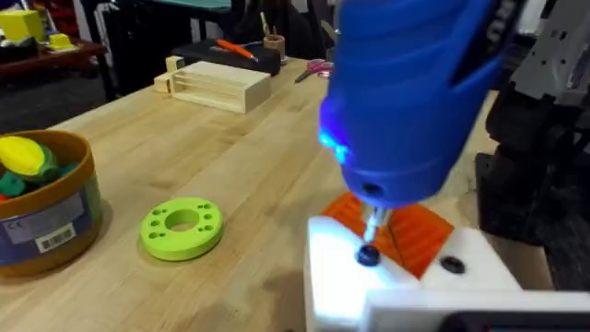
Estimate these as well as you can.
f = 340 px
A gripper closing on the green disc near column 181, row 231 needs an opening of about 85 millimetres.
The estimated distance from the bucket near column 52, row 217 to the green disc near column 181, row 231 is 125 millimetres.
Given the green disc near column 181, row 231 and the bucket, the farther one from the lens is the green disc.
